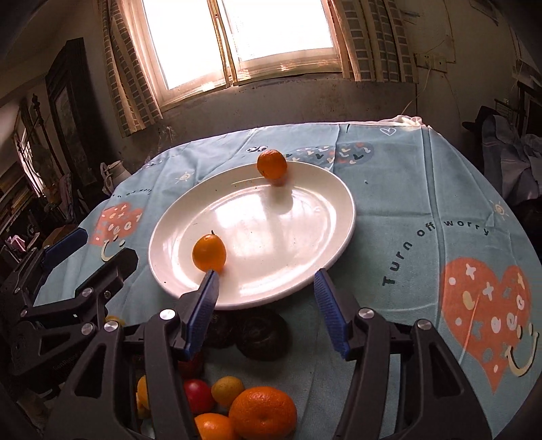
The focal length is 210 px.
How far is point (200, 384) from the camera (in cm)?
11.5
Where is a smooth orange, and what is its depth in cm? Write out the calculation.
Position in the image: (209, 249)
Opposite edges: (199, 239), (220, 271)
Apparent size = √((220 - 199)² + (271 - 239)²) = 38 px
True size ≈ 3.9 cm
Distance from the camera = focal length · true size / apparent size = 210 · 3.9 / 38 = 21.6 cm
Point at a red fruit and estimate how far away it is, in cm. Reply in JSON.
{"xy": [196, 390], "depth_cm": 11.0}
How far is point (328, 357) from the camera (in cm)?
13.1
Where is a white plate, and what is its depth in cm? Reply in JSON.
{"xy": [279, 234], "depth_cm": 23.9}
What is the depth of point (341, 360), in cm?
12.5
